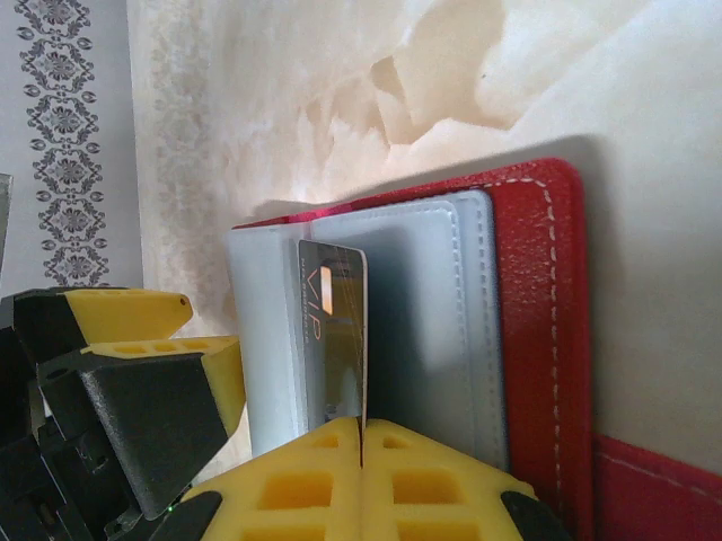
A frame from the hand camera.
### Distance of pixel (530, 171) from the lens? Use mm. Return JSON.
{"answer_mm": 67}

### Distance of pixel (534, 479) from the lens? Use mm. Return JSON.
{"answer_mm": 71}

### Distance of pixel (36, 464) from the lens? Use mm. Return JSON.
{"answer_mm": 143}

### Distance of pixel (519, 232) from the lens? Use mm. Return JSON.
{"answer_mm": 69}

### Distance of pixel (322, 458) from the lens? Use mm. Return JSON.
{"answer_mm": 74}

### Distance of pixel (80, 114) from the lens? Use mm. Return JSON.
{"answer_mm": 528}

